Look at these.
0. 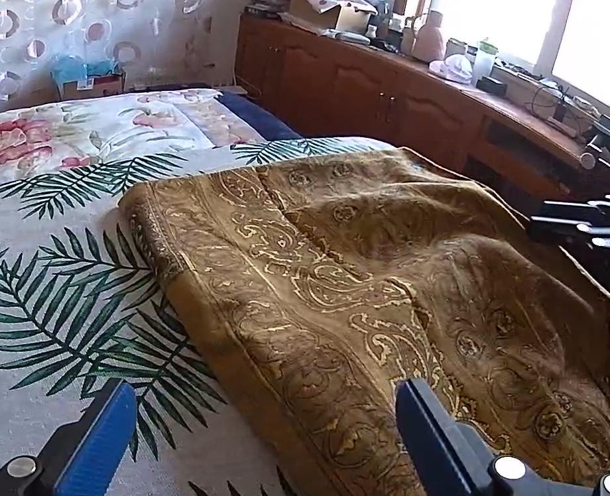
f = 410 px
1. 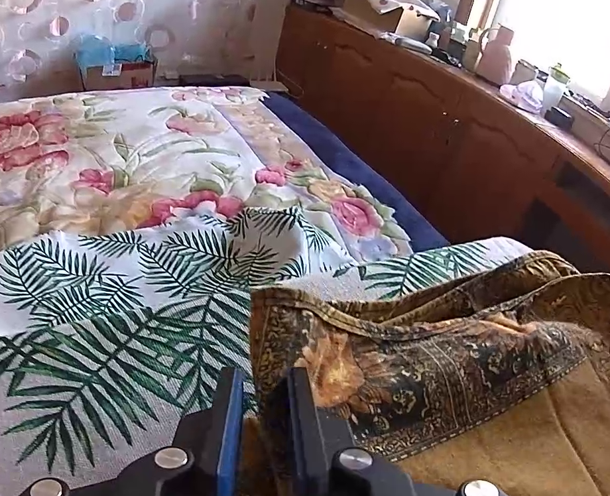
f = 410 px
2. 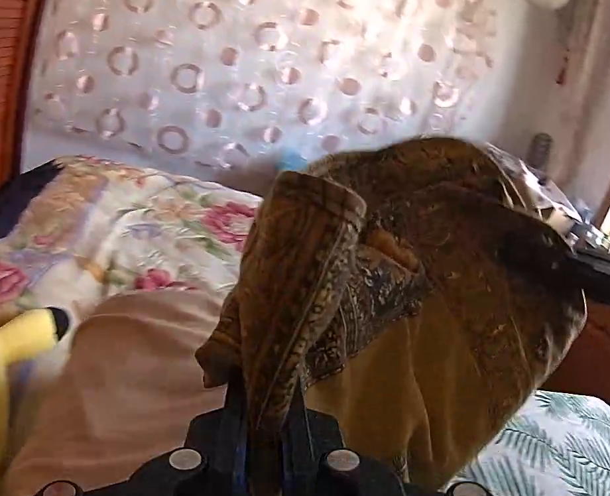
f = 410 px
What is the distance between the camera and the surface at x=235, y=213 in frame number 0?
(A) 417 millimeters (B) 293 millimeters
(B)
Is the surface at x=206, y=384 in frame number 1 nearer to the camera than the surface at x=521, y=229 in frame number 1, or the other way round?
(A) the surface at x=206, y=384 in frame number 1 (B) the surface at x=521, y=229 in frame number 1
(A)
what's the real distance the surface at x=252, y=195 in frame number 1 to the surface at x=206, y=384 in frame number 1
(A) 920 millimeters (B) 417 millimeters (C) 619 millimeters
(C)
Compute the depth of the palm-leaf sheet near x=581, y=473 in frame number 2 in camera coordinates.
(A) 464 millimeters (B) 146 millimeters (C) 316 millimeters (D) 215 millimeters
(C)
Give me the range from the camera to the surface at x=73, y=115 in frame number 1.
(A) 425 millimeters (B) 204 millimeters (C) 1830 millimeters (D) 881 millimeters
(D)
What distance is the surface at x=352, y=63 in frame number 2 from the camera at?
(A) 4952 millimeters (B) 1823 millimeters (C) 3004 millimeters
(B)
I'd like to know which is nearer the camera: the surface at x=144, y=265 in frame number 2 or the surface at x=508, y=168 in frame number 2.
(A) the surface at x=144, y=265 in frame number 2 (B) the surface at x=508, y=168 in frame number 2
(A)
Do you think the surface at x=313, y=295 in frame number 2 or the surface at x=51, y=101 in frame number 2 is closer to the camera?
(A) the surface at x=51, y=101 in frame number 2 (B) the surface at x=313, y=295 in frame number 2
(B)
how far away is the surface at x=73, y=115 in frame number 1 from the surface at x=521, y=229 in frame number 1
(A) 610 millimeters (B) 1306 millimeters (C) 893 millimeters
(B)
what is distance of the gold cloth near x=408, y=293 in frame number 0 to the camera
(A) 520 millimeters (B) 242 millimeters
(B)
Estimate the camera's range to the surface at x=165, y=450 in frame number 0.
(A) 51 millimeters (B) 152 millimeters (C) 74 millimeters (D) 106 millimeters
(B)
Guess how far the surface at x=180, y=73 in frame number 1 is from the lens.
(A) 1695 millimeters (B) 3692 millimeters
(A)
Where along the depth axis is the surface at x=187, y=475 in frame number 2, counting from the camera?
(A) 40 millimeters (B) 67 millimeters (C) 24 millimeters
(B)
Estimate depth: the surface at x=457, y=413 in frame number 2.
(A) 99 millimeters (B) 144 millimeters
(B)
